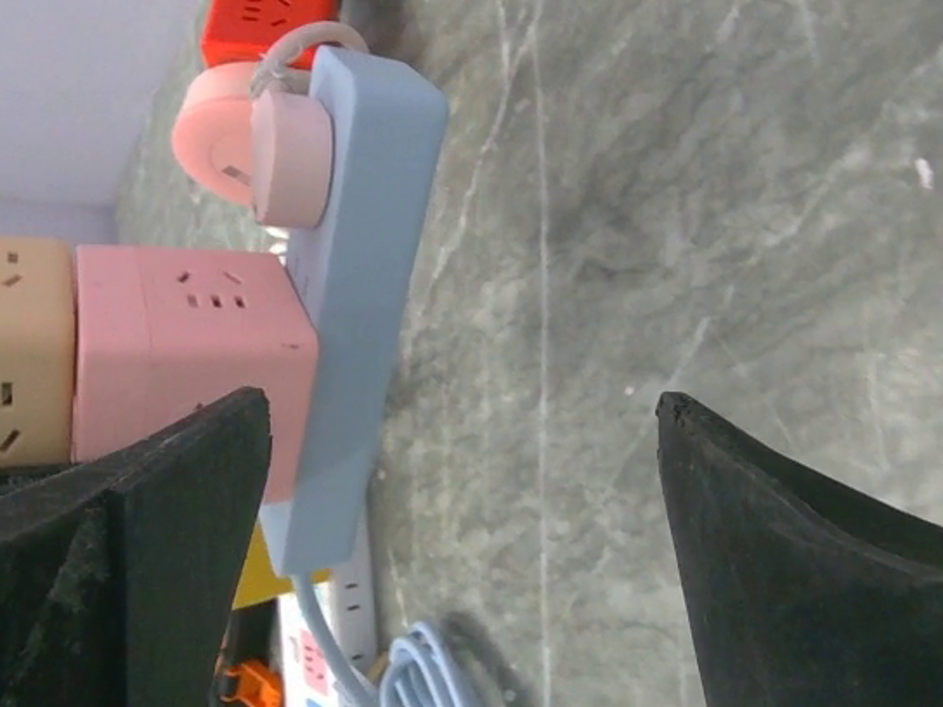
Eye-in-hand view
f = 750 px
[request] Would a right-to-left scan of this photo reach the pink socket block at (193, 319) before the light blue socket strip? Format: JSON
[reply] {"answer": "no"}
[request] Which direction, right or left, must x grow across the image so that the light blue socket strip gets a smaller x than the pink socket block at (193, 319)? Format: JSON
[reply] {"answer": "left"}
